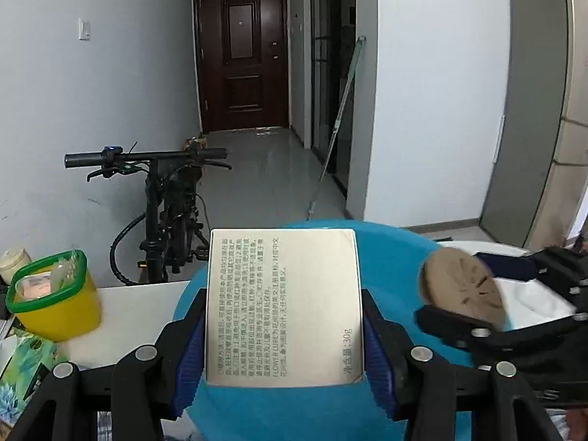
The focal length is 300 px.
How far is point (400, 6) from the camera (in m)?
1.10
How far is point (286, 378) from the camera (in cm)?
9.0
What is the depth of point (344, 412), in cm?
26.2
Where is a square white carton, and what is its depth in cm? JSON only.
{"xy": [282, 307], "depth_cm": 10.0}
